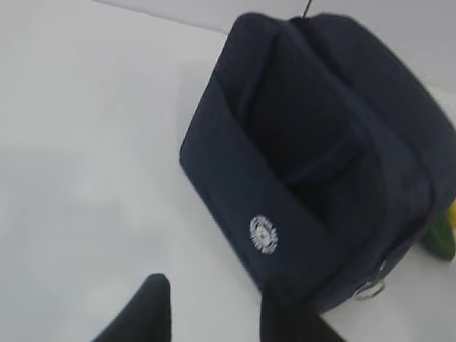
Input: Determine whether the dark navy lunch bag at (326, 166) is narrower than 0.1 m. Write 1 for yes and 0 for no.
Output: 0
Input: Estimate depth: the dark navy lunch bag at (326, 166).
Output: Estimated at 31.0 cm.
